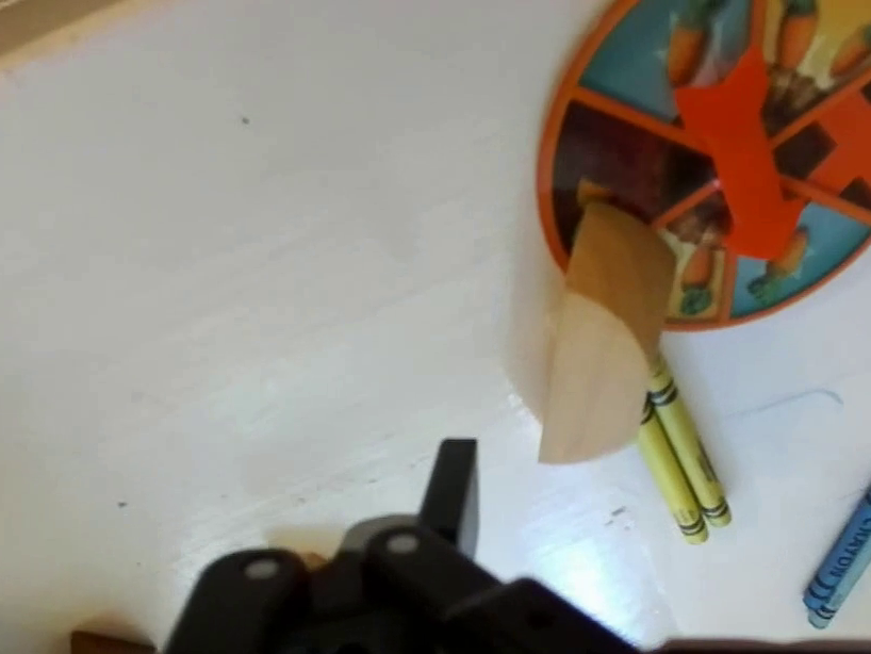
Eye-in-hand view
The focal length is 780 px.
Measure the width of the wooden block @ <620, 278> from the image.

0.02 metres.

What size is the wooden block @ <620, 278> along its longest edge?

0.06 metres.

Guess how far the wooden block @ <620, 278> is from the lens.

0.17 metres.

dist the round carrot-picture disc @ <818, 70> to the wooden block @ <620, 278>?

0.06 metres.

